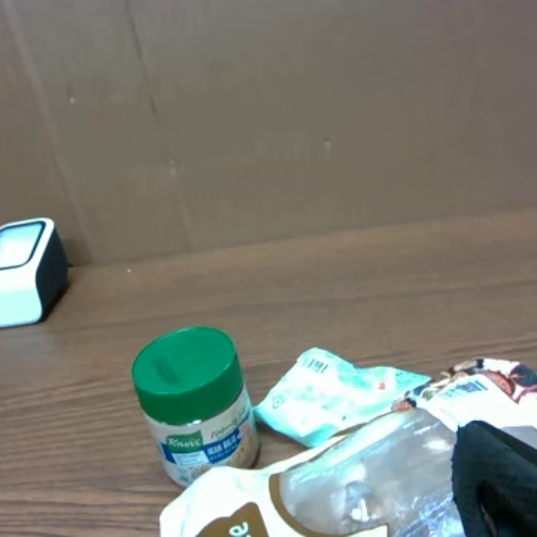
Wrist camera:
[request] If the wrist turned the camera toward the white barcode scanner, would it be turning right or left?
[reply] Left
[request] If I nudge the white barcode scanner closer to the green-lidded jar, which way does it travel in the photo, right or left?
[reply] Right
[request] Which side of the photo, top or bottom, should a crop start from so that the white barcode scanner disappears before the green-lidded jar?
[reply] Top
[request] Name the side of the teal packet at (x=328, y=396) where the green-lidded jar isn't, right or left.
[reply] Right
[request] For which would a laser rangefinder at the camera measure a longer light flight time: the teal packet at (x=328, y=396) or the white barcode scanner?
[reply] The white barcode scanner
